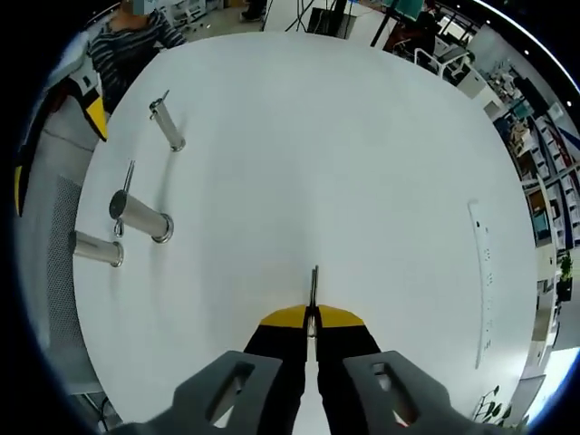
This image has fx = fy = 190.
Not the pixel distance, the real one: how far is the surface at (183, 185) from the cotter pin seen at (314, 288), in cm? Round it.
Approx. 15 cm.

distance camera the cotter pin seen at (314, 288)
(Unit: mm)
Approx. 149 mm.

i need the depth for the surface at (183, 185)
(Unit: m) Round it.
Approx. 0.16 m.

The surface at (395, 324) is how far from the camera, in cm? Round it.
Approx. 15 cm.

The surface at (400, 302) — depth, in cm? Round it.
Approx. 16 cm.

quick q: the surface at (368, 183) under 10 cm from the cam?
Nope.

